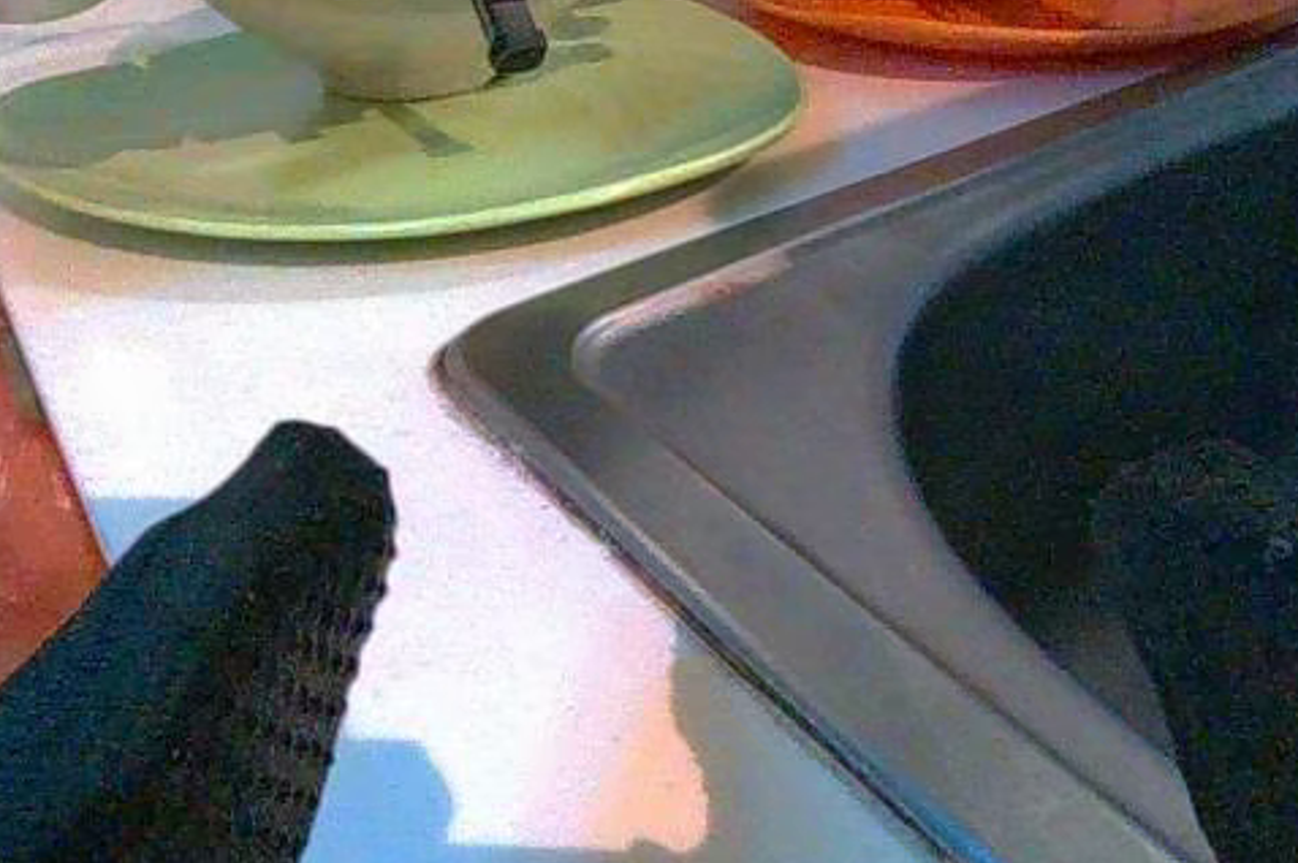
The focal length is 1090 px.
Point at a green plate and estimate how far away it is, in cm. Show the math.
Location: (213, 139)
Endpoints: (9, 184), (791, 67)
Span in the image = √((791 − 9)² + (184 − 67)²) = 791 px
True span ≈ 21.7 cm
Distance from the camera = focal length × true span / span in the image = 1090 × 21.7 / 791 = 29.9 cm
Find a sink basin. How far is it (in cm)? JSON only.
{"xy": [845, 413], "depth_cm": 20.4}
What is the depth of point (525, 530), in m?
0.180
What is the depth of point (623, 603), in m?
0.164
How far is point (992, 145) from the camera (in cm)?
29.9
